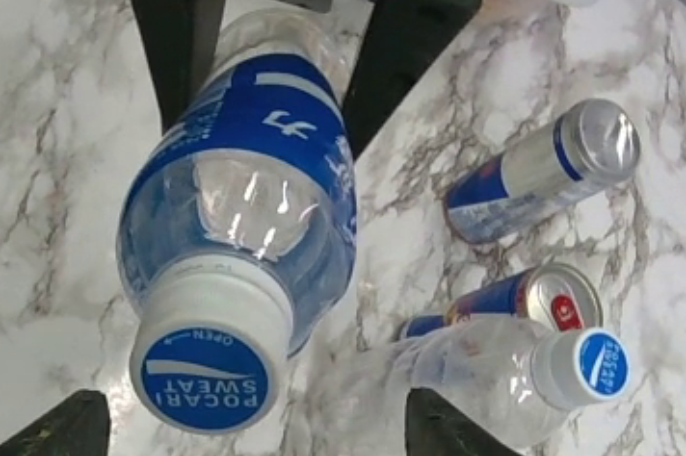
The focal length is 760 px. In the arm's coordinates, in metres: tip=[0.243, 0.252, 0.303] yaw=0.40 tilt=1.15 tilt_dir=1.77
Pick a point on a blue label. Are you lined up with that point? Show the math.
Blue label: pixel (205, 378)
Where the gripper would land if lowered straight down: (253, 409)
Error right in the picture ≈ -0.012 m
Error up in the picture ≈ 0.004 m
Picture right, in the arm's axes = (cos(yaw), sin(yaw)) = (cos(0.40), sin(0.40)) = (0.921, 0.389)
Picture up, in the arm's axes = (-sin(yaw), cos(yaw)) = (-0.389, 0.921)
Move = error right · picture right + error up · picture up = -0.012 · (0.921, 0.389) + 0.004 · (-0.389, 0.921) = (-0.013, -0.001) m
Goal = tip + move = (0.243, 0.252) + (-0.013, -0.001) = (0.230, 0.251) m
Distance to move = √((-0.013)² + (-0.001)²) = 0.013 m
Lined up (within 0.02 m)? 0.013 < 0.02, so yes
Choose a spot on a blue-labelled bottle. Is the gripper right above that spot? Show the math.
Blue-labelled bottle: pixel (237, 218)
Where the gripper would land if lowered straight down: (253, 409)
Error right in the picture ≈ -0.003 m
Error up in the picture ≈ 0.040 m
Picture right, in the arm's axes = (cos(yaw), sin(yaw)) = (cos(0.40), sin(0.40)) = (0.921, 0.389)
Picture up, in the arm's axes = (-sin(yaw), cos(yaw)) = (-0.389, 0.921)
Move = error right · picture right + error up · picture up = -0.003 · (0.921, 0.389) + 0.040 · (-0.389, 0.921) = (-0.018, 0.036) m
Goal = tip + move = (0.243, 0.252) + (-0.018, 0.036) = (0.225, 0.288) m
Distance to move = √((-0.018)² + 0.036²) = 0.040 m
Lined up (within 0.02 m)? 0.040 ≥ 0.02, so no
